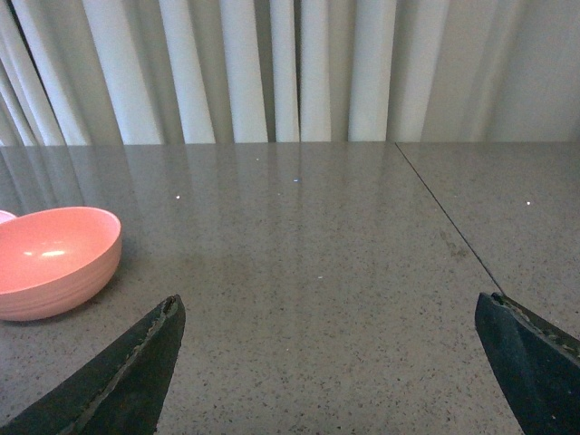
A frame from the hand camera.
Input: Does reaching the bowl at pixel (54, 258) mean moving the hand left or right?
Output: Left
Input: How far ahead of your fingertips is the bowl, counting only the way the gripper faces?
Output: ~9.1 inches
